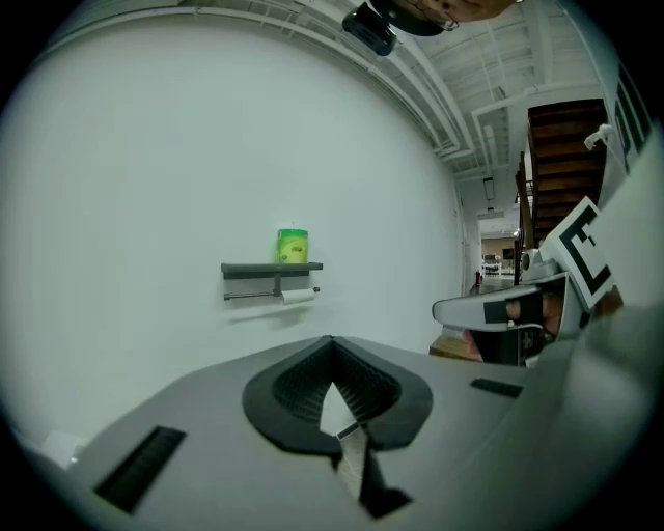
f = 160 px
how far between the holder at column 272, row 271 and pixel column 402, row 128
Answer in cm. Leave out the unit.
166.4
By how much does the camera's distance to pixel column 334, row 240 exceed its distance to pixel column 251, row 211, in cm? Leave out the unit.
18.0
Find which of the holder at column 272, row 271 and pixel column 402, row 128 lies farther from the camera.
pixel column 402, row 128
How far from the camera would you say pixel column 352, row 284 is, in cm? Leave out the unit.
68.2
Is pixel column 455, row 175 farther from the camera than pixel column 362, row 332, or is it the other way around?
pixel column 455, row 175
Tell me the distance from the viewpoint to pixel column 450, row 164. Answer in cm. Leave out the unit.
193.7
